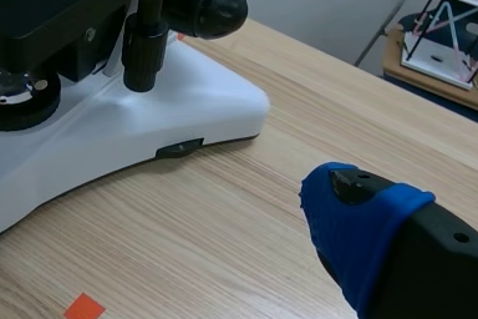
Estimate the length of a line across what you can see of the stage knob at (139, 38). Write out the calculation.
Actual size ≈ 2.7 cm
Endpoints: (123, 37), (165, 42)
Size in the image = sqrt((165 - 123)^2 + (42 - 37)^2) = 42 px
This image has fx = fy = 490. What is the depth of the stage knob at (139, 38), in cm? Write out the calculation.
Distance = focal length * actual size / size in the image = 490 * 2.7 / 42 = 31.5 cm
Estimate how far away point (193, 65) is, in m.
0.40
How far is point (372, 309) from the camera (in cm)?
10.2
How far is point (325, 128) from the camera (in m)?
0.46
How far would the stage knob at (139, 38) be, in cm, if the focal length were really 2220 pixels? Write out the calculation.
Distance = focal length * actual size / size in the image = 2220 * 2.7 / 42 = 142.7 cm
